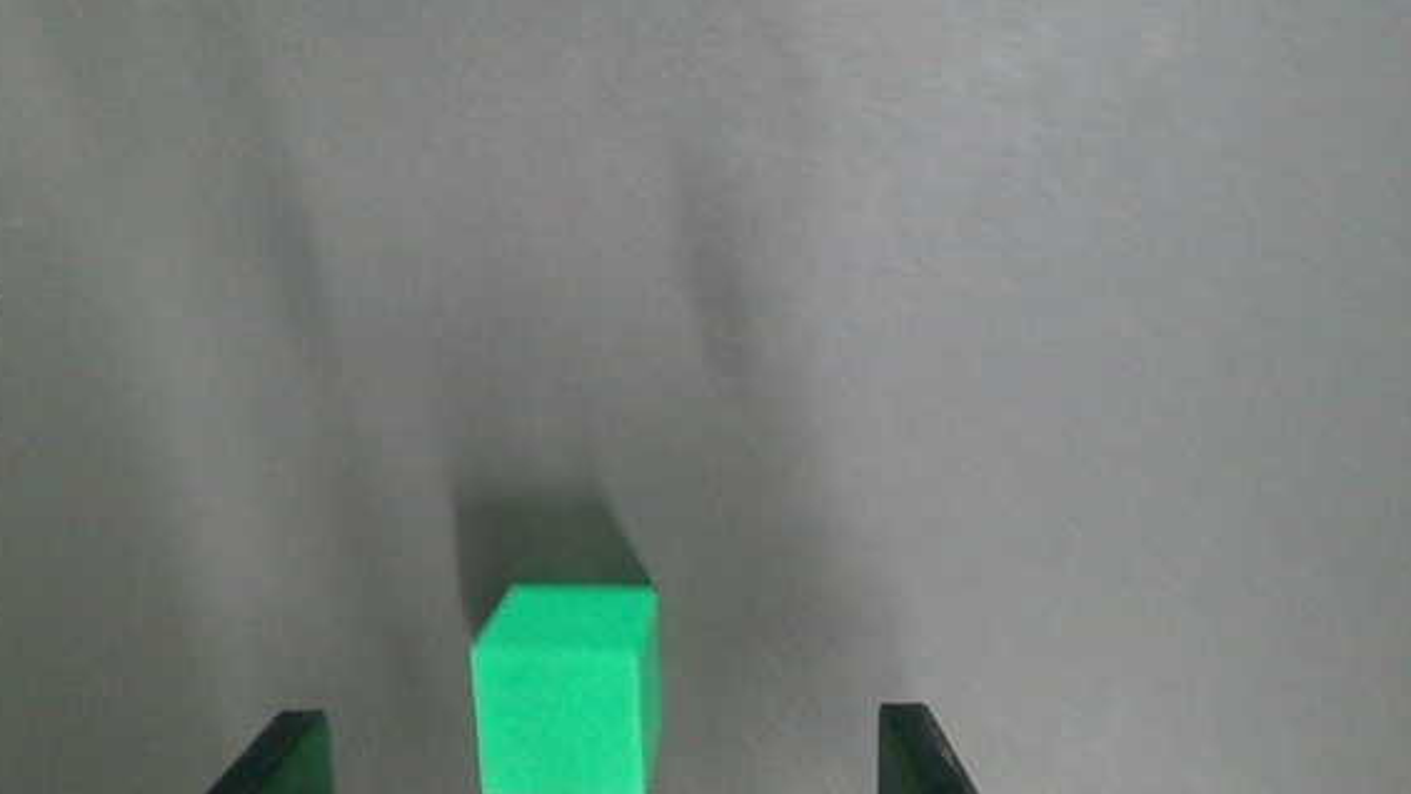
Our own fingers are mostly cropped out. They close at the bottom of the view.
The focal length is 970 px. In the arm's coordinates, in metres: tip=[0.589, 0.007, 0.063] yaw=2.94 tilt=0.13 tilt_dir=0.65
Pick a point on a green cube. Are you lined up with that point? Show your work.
Green cube: pixel (565, 657)
Where the gripper would land: (634, 677)
Offset right in the image ≈ -0.014 m
Offset up in the image ≈ 0.004 m
Image right, in the arm's axes = (cos(yaw), sin(yaw)) = (cos(2.94), sin(2.94)) = (-0.980, 0.200)
Image up, in the arm's axes = (-sin(yaw), cos(yaw)) = (-0.200, -0.980)
Move = offset right * image right + offset up * image up = -0.014 * (-0.980, 0.200) + 0.004 * (-0.200, -0.980) = (0.013, -0.007) m
Goal = tip + move = (0.589, 0.007) + (0.013, -0.007) = (0.602, 0.000) m
Length of the move = sqrt(0.013^2 + (-0.007)^2) = 0.015 m
Lined up (within 0.02 m)? 0.015 < 0.02, so yes
